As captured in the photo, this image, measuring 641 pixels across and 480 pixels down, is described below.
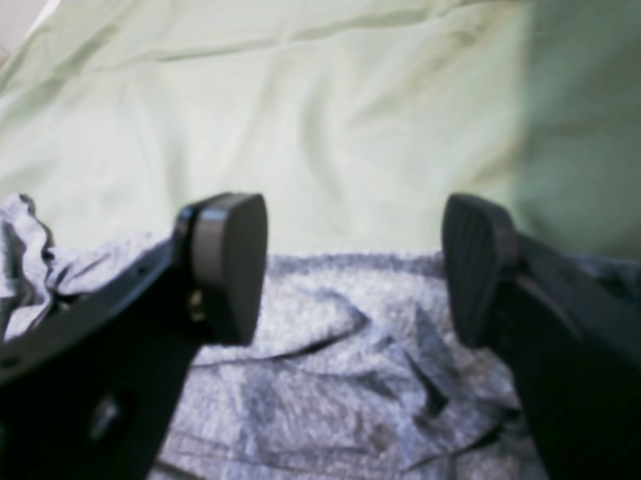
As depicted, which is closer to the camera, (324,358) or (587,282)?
(587,282)

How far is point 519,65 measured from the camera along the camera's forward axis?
0.209 meters

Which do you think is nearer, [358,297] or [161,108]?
[358,297]

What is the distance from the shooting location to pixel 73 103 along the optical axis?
17.78 inches

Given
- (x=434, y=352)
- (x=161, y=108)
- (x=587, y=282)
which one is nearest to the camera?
(x=587, y=282)

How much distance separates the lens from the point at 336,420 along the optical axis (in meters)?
0.169

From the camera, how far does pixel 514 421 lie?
0.130 metres

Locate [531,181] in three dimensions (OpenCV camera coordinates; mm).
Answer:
(109, -30, 180)

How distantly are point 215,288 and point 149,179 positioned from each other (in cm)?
28.4

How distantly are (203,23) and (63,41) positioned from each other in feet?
0.942

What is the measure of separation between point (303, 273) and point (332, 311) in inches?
1.13

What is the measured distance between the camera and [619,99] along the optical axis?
0.572 feet

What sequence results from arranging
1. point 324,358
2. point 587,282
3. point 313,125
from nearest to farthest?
1. point 587,282
2. point 324,358
3. point 313,125

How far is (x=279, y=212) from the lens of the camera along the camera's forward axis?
0.819 feet

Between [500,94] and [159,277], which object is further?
[500,94]

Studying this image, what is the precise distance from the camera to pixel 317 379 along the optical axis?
0.178 meters

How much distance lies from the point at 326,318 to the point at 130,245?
161 mm

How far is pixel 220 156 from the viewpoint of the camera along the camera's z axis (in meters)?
0.303

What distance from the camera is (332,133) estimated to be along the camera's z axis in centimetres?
25.7

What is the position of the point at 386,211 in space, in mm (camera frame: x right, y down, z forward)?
(39, -17, 211)

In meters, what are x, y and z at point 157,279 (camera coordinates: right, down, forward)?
(-0.033, 0.008, 0.077)

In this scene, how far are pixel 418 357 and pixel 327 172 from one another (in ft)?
0.469

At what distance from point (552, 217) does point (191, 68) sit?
13.95 inches
